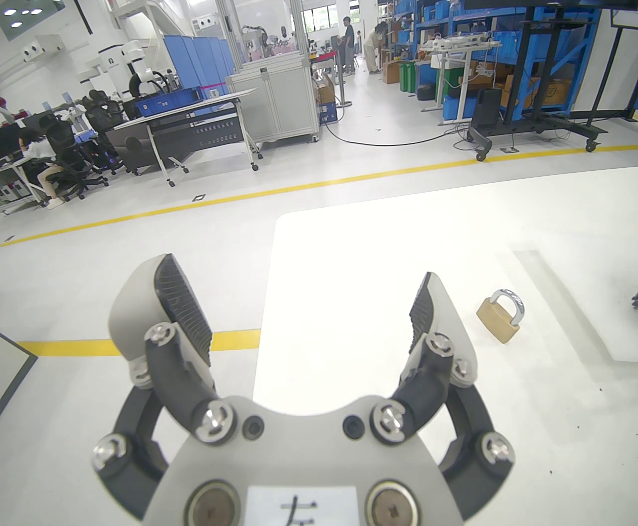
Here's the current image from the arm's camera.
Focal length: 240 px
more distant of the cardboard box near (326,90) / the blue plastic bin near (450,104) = cardboard box
